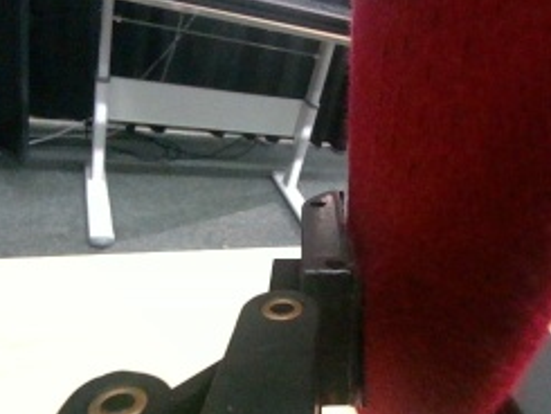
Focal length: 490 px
How far back from the lens is the spot at column 176, row 232 in meters? Answer in JSON.
=> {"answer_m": 1.55}
is the spot at pixel column 511, row 172 closer than 0.037 m to the camera
Answer in JSON.
=> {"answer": false}
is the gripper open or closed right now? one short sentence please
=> i can't tell for sure, since only part of the gripper is in view.
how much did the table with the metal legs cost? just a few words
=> can't tell from a photo
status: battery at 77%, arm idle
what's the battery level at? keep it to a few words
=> it's at 77%
how far away is the spot at pixel column 511, row 172 from the spot at column 237, row 163
[meters] Answer in JSON.
=> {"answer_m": 2.05}
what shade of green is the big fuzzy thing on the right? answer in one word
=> red
